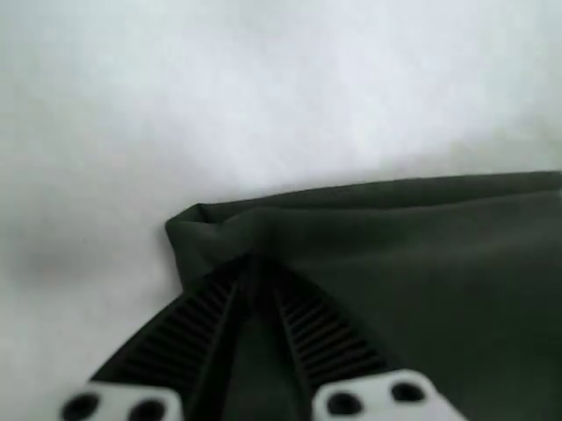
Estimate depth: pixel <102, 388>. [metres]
Around 0.074 m.
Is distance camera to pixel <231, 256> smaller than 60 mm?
No.
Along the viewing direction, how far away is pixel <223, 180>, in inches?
Around 4.7 in.
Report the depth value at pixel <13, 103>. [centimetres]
Around 10.6 cm.
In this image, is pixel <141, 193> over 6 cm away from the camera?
Yes.
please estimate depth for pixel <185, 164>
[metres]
Around 0.117 m.
